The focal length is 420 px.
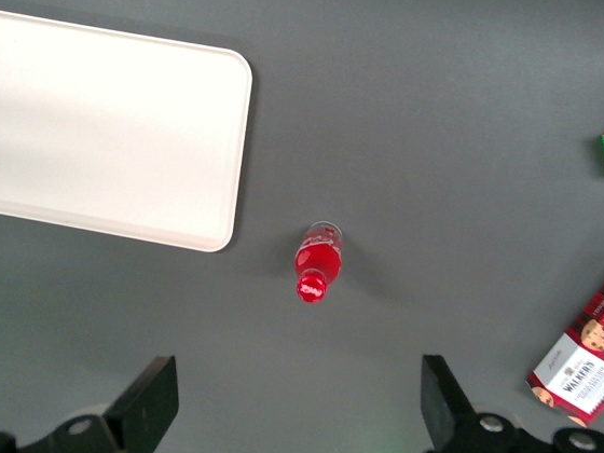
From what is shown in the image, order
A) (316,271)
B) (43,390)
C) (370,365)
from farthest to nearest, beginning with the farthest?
1. (43,390)
2. (370,365)
3. (316,271)

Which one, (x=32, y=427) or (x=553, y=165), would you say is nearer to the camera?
(x=553, y=165)

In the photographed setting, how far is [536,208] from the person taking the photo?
1.770 feet

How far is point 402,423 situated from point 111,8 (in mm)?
707

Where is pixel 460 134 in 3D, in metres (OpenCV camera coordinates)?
(0.205, -0.120, 0.529)

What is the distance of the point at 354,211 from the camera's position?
562 mm

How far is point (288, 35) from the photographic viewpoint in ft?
1.716

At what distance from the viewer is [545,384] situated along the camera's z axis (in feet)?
1.824

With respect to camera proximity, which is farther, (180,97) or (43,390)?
(43,390)

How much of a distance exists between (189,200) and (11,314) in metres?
0.334

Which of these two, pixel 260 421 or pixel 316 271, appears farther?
pixel 260 421

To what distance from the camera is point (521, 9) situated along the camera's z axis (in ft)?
1.612

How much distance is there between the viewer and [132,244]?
0.600m

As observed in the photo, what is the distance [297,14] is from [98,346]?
0.553m

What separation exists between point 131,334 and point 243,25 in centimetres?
46.6

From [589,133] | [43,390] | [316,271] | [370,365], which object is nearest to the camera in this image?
[316,271]

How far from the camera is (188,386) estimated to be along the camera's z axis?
0.640m

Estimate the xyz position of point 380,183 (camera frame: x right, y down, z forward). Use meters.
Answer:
(0.105, -0.057, 0.552)

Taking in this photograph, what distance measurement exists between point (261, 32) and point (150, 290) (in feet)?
1.274

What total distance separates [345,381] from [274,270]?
0.654ft

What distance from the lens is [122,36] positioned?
1.774ft

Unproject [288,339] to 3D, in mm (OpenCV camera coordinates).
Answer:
(-19, 164, 610)

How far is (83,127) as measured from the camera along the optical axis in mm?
570
